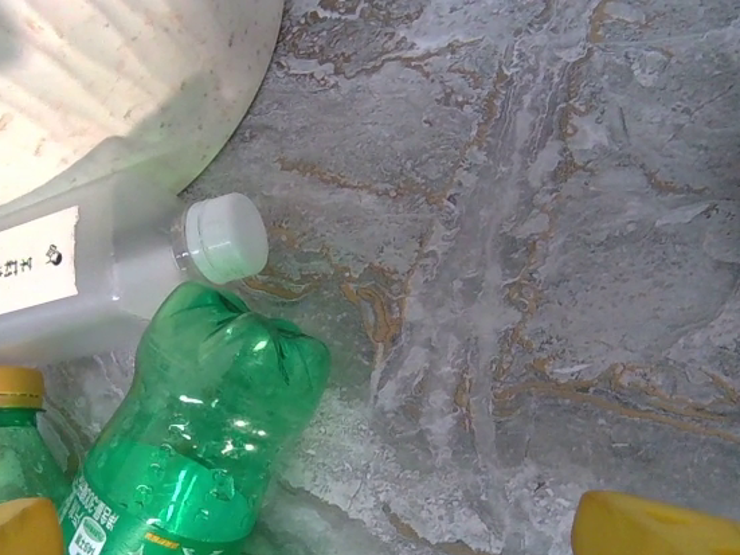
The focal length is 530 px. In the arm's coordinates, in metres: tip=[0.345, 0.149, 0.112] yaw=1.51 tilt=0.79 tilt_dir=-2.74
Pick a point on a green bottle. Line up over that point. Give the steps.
Green bottle: pixel (159, 511)
Where the gripper would land: (430, 487)
Error right in the picture ~ -0.066 m
Error up in the picture ~ -0.004 m
Picture right, in the arm's axes = (cos(yaw), sin(yaw)) = (cos(1.51), sin(1.51)) = (0.061, 0.998)
Picture up, in the arm's axes = (-sin(yaw), cos(yaw)) = (-0.998, 0.061)
Move = error right * picture right + error up * picture up = -0.066 * (0.061, 0.998) + (-0.004) * (-0.998, 0.061) = (0.000, -0.066) m
Goal = tip + move = (0.345, 0.149) + (0.000, -0.066) = (0.345, 0.083) m
Distance to move = sqrt(0.000**2 + (-0.066)**2) = 0.066 m
Lined up to begin with (within 0.02 m)? 0.066 >= 0.02, so no
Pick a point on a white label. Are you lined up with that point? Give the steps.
White label: pixel (16, 269)
Where the gripper would land: (430, 487)
Error right in the picture ~ -0.133 m
Error up in the picture ~ 0.078 m
Picture right, in the arm's axes = (cos(yaw), sin(yaw)) = (cos(1.51), sin(1.51)) = (0.061, 0.998)
Picture up, in the arm's axes = (-sin(yaw), cos(yaw)) = (-0.998, 0.061)
Move = error right * picture right + error up * picture up = -0.133 * (0.061, 0.998) + 0.078 * (-0.998, 0.061) = (-0.086, -0.128) m
Goal = tip + move = (0.345, 0.149) + (-0.086, -0.128) = (0.259, 0.021) m
Distance to move = sqrt((-0.086)**2 + (-0.128)**2) = 0.154 m
Lined up (within 0.02 m)? 0.154 >= 0.02, so no
